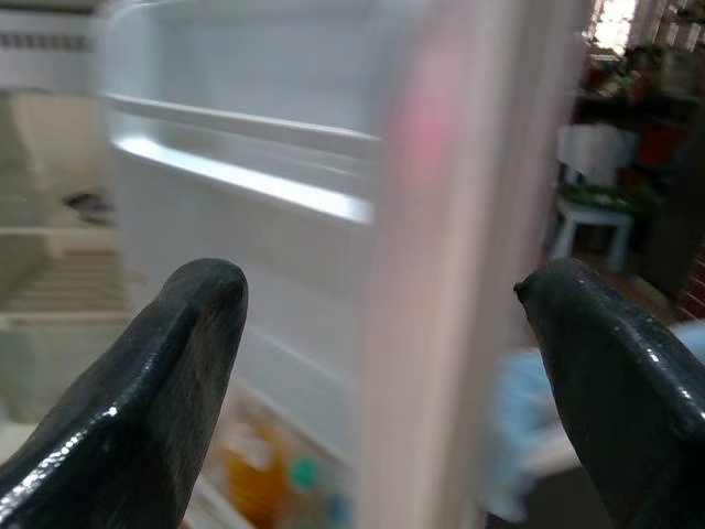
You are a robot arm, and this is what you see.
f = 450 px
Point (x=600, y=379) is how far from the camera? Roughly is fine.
3 in
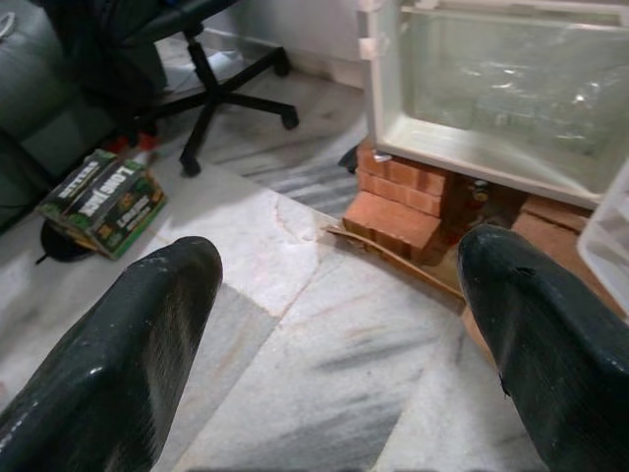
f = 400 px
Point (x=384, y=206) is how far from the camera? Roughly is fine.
37 in
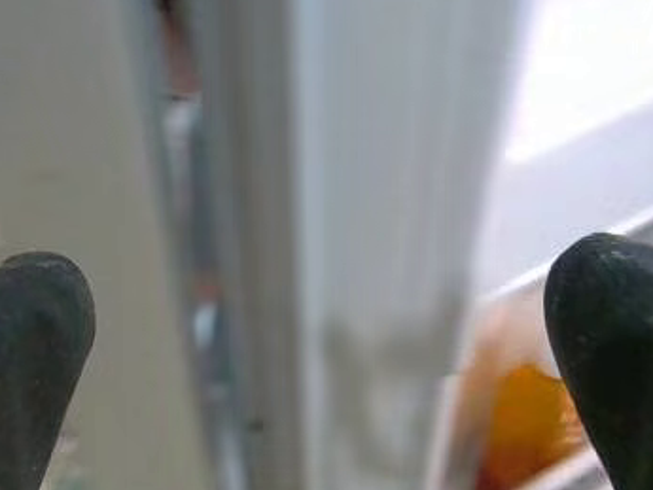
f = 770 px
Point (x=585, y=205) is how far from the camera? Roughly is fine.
16 in
